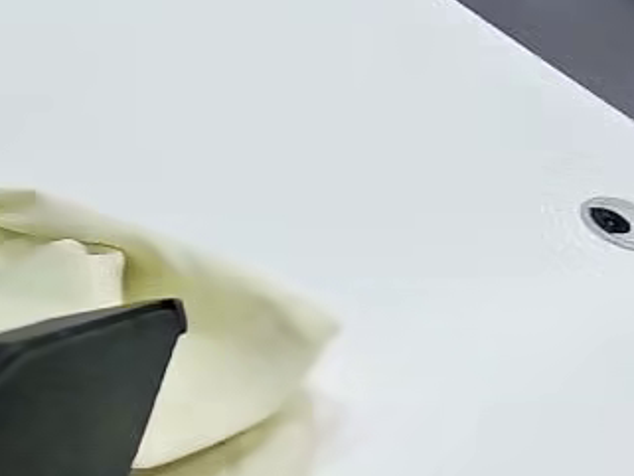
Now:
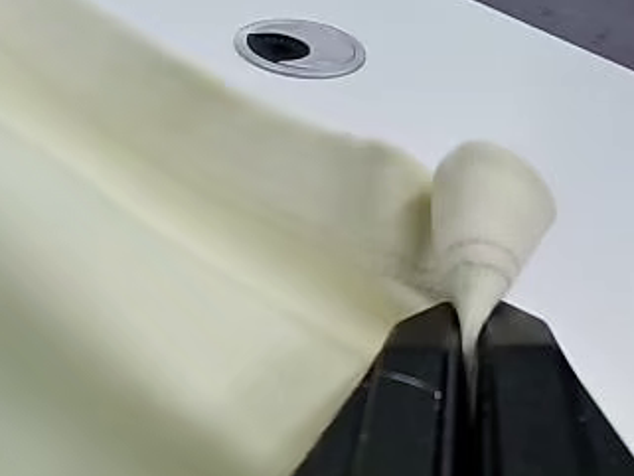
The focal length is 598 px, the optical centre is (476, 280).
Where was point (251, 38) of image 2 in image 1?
[591, 211]
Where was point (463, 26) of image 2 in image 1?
out of view
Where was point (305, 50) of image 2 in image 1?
[627, 225]
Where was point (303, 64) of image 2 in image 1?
[627, 238]
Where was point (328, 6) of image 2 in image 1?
out of view
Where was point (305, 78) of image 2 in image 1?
[628, 249]
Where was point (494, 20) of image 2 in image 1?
out of view
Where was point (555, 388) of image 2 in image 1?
on the gripper
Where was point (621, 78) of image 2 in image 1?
out of view
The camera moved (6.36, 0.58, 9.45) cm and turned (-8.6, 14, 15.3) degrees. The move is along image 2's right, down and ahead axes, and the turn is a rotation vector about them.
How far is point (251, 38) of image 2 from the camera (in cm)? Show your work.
Same point in image 1: (591, 211)
Lens distortion: small
With the camera's turn undone = (591, 211) rotated by (8.6, -14, -15.3) degrees = (411, 111)
Parallax in x = 411 - 251 = 160 px
Pixels from centre = 411 - 476 = -65 px
Depth = (focal length * move right - pixels from centre * move ahead) / parallax = (598 * 6.36 - (-65) * 9.45) / 160 = (3803.28 - (-614.25)) / 160 = 4417.53 / 160 = 27.6 cm
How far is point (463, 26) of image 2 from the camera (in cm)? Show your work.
Same point in image 1: out of view, so can't triangulate
Estimated depth: about 33.4 cm
